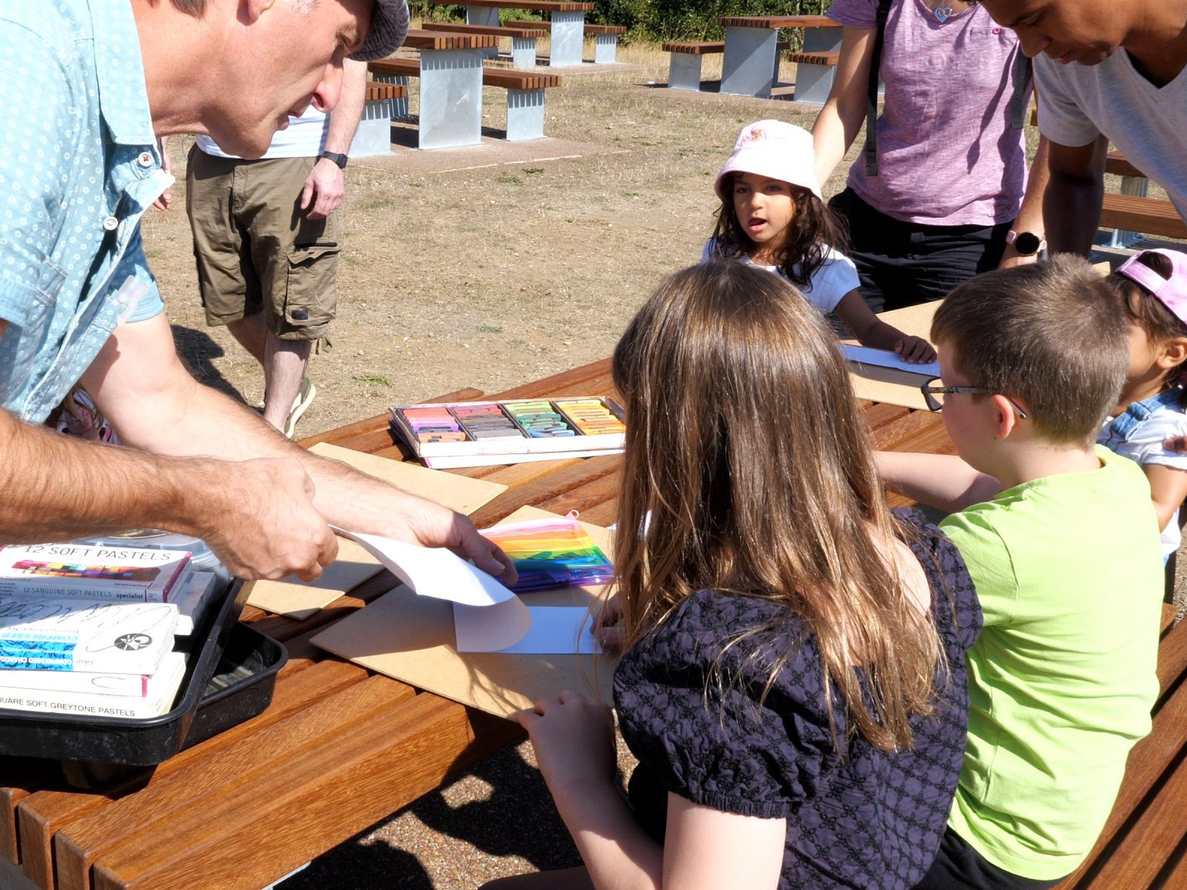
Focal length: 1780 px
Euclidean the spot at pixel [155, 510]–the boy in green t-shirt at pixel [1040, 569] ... 0.98 m
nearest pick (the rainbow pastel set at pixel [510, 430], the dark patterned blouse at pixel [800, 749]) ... the dark patterned blouse
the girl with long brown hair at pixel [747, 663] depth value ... 1.64 m
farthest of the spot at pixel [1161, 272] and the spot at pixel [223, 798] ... the spot at pixel [1161, 272]
